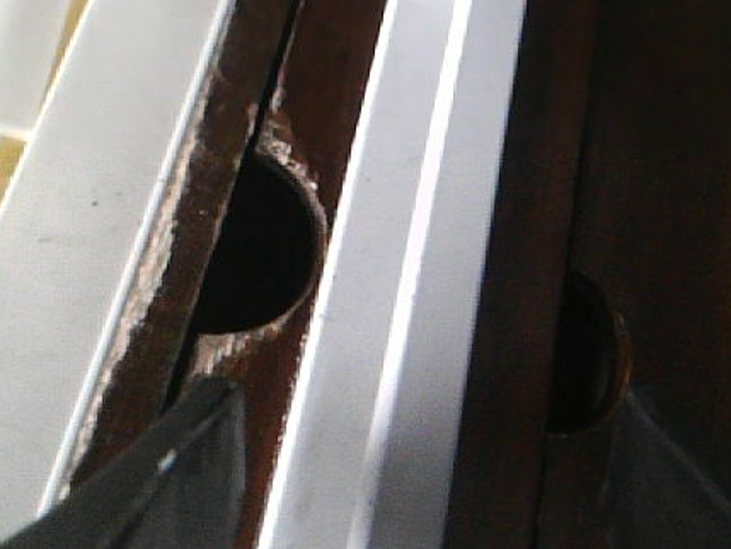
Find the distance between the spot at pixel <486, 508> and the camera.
0.177 m
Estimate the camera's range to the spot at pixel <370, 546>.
0.137 m
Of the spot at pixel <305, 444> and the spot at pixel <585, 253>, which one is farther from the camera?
the spot at pixel <585, 253>
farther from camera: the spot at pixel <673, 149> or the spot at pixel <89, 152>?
the spot at pixel <673, 149>
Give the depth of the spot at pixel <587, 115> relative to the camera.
0.207 m
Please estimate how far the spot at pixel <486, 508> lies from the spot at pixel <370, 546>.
0.046 m
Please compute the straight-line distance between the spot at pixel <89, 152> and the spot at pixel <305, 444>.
0.076 m
